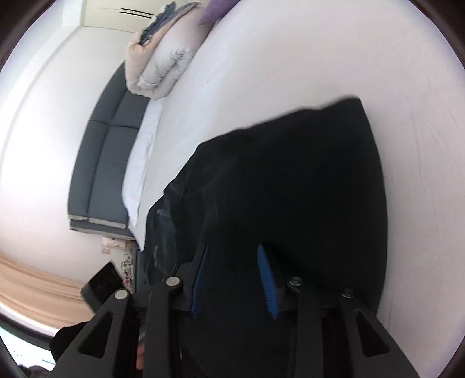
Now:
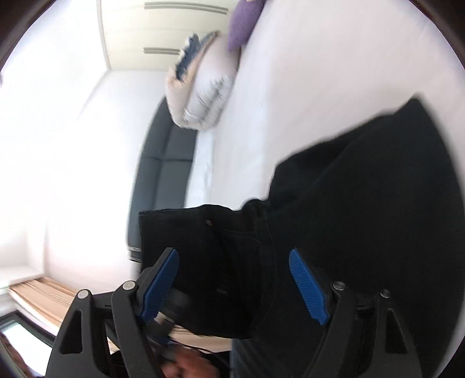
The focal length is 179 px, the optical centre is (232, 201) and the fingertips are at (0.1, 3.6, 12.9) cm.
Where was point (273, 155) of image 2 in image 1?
[207, 133]
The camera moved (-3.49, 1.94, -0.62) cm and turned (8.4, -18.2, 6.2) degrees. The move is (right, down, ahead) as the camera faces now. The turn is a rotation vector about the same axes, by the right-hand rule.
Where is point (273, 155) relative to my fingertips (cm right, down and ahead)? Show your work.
In image 1: (207, 133)
Lens distortion: too large to triangulate
Estimated depth ≈ 29.9 cm
Right of the camera ≈ 7.1 cm
Down from the camera ≈ -8.0 cm
Offset = (right, down, depth) - fingertips = (7.1, -8.0, 29.9) - (0.1, 3.6, 12.9) = (7.0, -11.6, 17.0) cm
Would closing now pinch that exact spot? no
